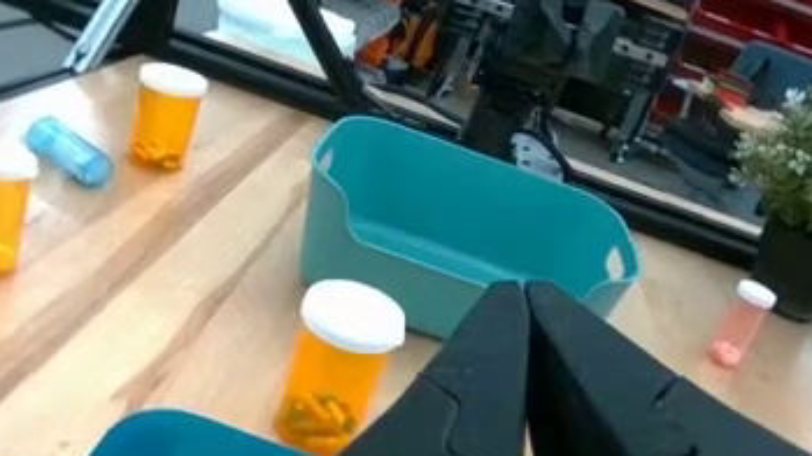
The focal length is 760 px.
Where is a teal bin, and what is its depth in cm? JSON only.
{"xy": [433, 222], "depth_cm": 54.9}
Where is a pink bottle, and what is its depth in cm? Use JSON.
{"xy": [738, 326], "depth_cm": 53.8}
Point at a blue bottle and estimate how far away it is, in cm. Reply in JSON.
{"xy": [52, 140], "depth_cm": 47.8}
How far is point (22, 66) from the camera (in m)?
0.619
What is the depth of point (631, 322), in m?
0.564
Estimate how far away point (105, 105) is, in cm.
60.0
